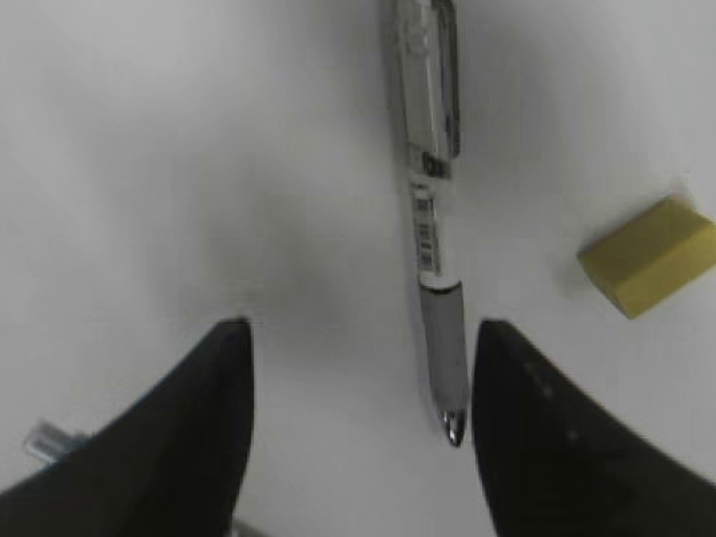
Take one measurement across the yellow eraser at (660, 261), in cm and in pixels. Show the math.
True size ≈ 2.4 cm
Opposite edges: (630, 217), (678, 288)
Size in pixels = √((678 − 630)² + (288 − 217)²) = 86 px
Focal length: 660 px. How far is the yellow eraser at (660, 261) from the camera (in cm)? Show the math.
Depth = focal length × true size ÷ size in pixels = 660 × 2.4 ÷ 86 = 18.4 cm
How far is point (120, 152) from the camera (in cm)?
16.8
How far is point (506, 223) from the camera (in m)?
0.189
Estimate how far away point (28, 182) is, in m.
0.168
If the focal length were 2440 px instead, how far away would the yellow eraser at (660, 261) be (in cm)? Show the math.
Depth = focal length × true size ÷ size in pixels = 2440 × 2.4 ÷ 86 = 68.1 cm
